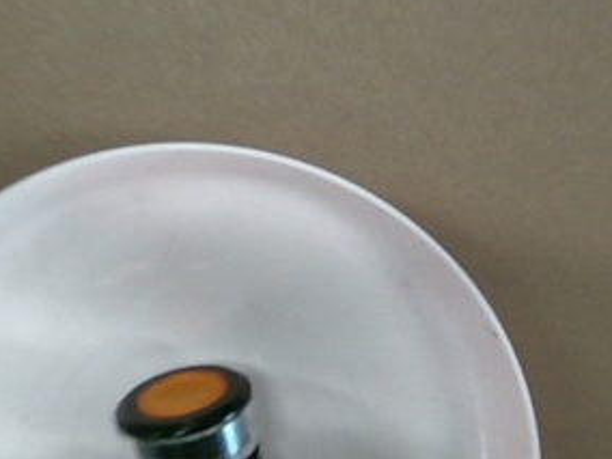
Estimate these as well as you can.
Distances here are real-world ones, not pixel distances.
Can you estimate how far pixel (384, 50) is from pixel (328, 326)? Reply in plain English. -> The segment joining pixel (328, 326) and pixel (384, 50) has a length of 0.075 meters.
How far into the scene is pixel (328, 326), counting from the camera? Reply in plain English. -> From the lens, pixel (328, 326) is about 0.229 meters away.
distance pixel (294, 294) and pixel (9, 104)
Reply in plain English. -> A straight line from pixel (294, 294) to pixel (9, 104) would be 0.092 meters long.
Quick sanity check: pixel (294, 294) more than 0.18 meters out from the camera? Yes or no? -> yes
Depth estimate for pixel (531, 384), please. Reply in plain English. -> Relative to the camera, pixel (531, 384) sits at a depth of 0.236 meters.
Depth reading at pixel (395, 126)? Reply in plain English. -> Along the camera's viewing axis, pixel (395, 126) is 0.226 meters out.
